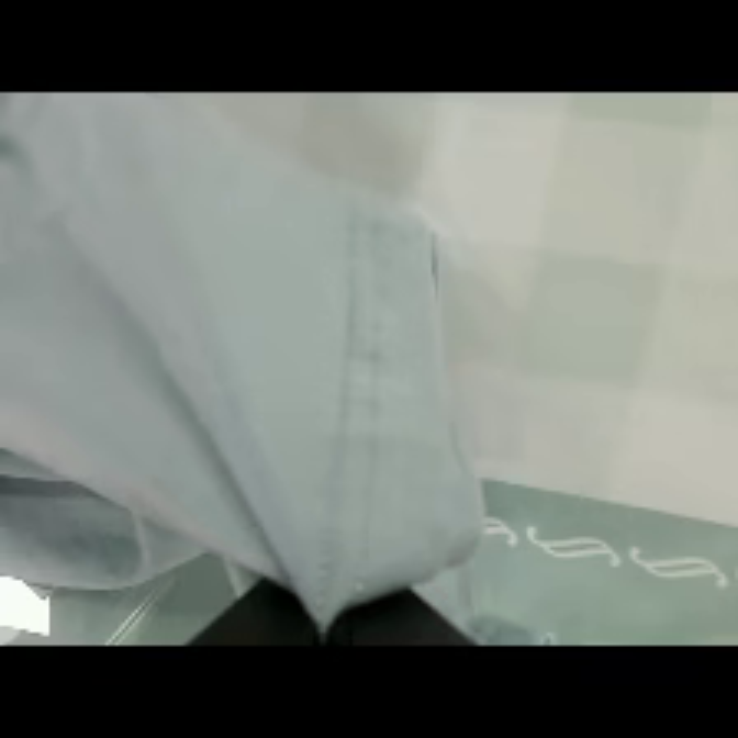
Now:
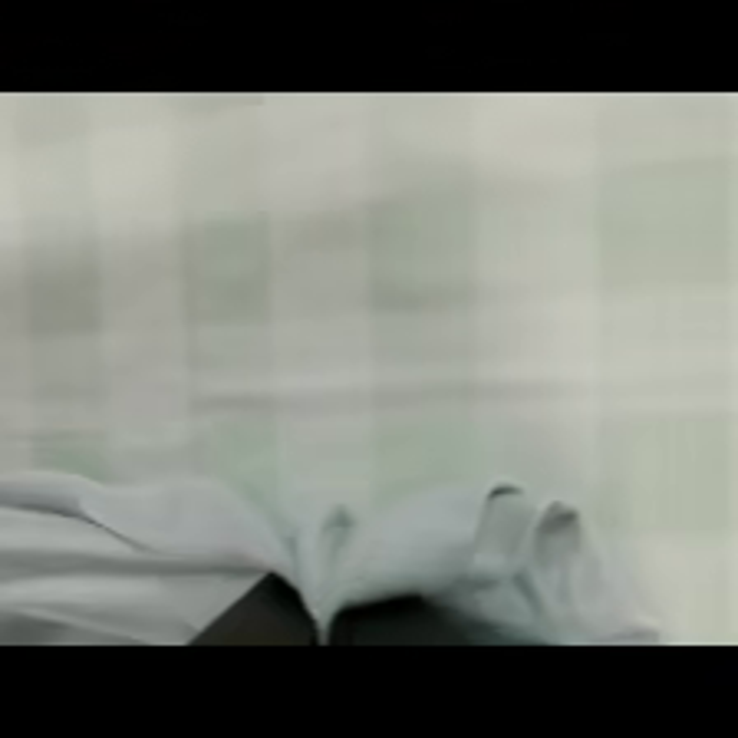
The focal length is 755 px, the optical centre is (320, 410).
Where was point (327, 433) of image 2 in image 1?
out of view
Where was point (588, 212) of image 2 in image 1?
out of view
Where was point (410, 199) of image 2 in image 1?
out of view
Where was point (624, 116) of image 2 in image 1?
out of view
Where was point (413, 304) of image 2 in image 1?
out of view
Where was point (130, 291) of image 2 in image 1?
out of view
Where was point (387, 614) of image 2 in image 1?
on the gripper
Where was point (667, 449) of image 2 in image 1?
out of view
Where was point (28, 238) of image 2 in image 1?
out of view
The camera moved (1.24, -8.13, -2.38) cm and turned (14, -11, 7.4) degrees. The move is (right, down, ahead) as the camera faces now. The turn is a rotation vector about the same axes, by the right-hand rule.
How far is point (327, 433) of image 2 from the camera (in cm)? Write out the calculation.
In image 1: out of view, so can't triangulate
Estimated depth ≈ 28.7 cm
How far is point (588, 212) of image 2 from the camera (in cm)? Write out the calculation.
In image 1: out of view, so can't triangulate
Estimated depth ≈ 24.8 cm
